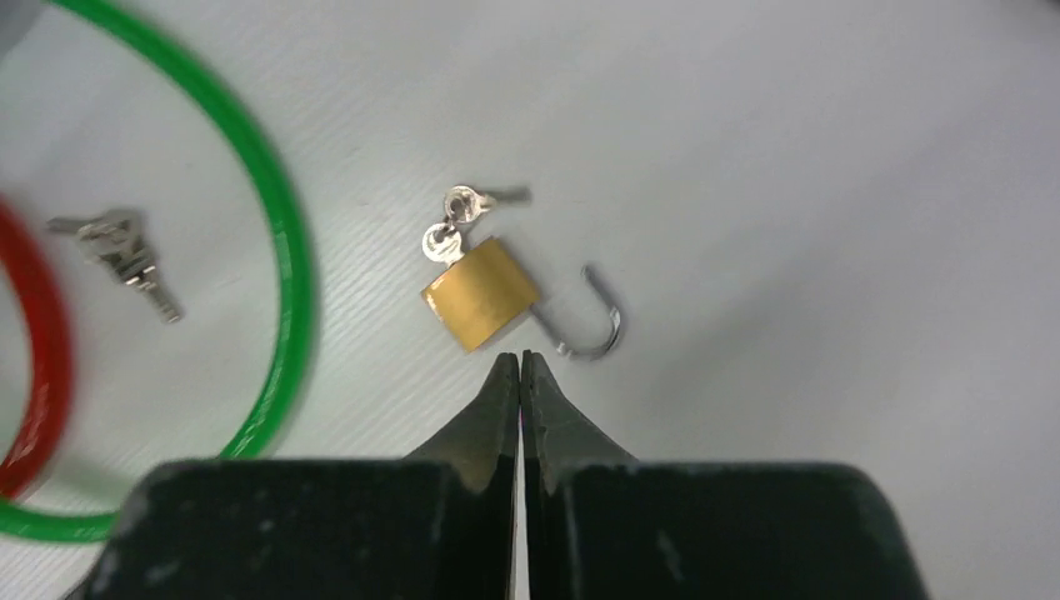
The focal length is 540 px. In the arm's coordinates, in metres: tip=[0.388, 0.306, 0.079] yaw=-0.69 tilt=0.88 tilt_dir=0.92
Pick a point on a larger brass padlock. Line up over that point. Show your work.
Larger brass padlock: pixel (484, 293)
Where the gripper would land: (532, 341)
Error right in the picture ≈ -0.018 m
Error up in the picture ≈ 0.020 m
Picture right, in the arm's axes = (cos(yaw), sin(yaw)) = (cos(-0.69), sin(-0.69)) = (0.771, -0.637)
Picture up, in the arm's axes = (-sin(yaw), cos(yaw)) = (0.637, 0.771)
Move = error right * picture right + error up * picture up = -0.018 * (0.771, -0.637) + 0.020 * (0.637, 0.771) = (-0.001, 0.027) m
New position = tip + move = (0.388, 0.306) + (-0.001, 0.027) = (0.387, 0.333) m
Length of the move = sqrt((-0.001)^2 + 0.027^2) = 0.027 m
Lined up already (within 0.02 m)? 0.027 >= 0.02, so no
